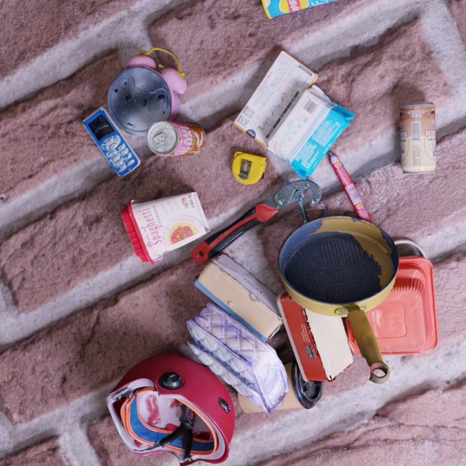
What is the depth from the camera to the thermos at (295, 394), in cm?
107.5
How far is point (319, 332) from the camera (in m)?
0.984
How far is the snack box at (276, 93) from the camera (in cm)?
102.7
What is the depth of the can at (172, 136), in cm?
99.7
